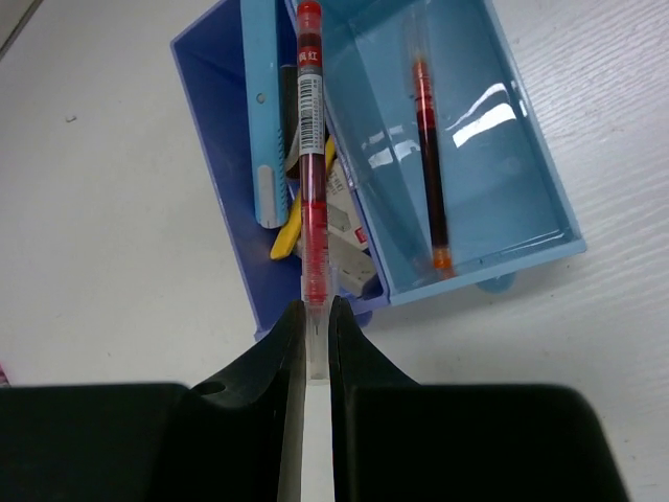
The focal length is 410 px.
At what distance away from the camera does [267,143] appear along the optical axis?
0.21 meters

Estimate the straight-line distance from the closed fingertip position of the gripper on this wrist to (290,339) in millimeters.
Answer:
48

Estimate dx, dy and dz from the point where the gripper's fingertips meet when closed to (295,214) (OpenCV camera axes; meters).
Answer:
(-0.017, -0.040, 0.074)

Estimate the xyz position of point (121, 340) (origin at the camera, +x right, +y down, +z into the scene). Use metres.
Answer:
(-0.193, 0.078, 0.368)

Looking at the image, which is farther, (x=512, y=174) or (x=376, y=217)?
(x=512, y=174)

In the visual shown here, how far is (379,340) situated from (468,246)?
0.08 m

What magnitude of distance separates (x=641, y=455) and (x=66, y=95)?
0.51 meters

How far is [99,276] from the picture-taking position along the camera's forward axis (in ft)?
1.24

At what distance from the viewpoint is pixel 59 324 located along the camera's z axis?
1.354ft

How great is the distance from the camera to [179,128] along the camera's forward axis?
12.57 inches

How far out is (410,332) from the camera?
24.3cm

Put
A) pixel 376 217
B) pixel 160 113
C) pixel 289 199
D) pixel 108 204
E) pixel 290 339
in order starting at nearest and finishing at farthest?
pixel 290 339, pixel 376 217, pixel 289 199, pixel 160 113, pixel 108 204

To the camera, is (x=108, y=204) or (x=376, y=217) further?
(x=108, y=204)

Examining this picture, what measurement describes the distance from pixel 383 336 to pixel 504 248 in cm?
8.7

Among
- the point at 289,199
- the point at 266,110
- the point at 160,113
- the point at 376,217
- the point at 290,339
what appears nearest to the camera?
the point at 290,339

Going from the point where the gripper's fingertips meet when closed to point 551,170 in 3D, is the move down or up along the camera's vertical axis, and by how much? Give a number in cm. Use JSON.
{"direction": "up", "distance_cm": 4.9}

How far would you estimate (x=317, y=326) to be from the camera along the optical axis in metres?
0.11

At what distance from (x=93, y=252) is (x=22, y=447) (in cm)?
40.2

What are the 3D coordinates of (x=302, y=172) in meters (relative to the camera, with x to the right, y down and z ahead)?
(-0.012, -0.030, 0.151)

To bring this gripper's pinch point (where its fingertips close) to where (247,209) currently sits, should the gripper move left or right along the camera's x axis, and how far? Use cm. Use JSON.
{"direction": "left", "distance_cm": 4.3}

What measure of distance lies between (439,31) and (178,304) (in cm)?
26.7

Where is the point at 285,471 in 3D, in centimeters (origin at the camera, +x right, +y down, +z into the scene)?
(-0.8, 3.3, 6.3)

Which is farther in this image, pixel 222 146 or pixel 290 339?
pixel 222 146

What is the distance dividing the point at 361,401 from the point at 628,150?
215mm

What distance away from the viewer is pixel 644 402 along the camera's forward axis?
0.19 m

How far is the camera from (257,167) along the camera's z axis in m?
0.22

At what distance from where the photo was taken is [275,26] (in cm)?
19.1
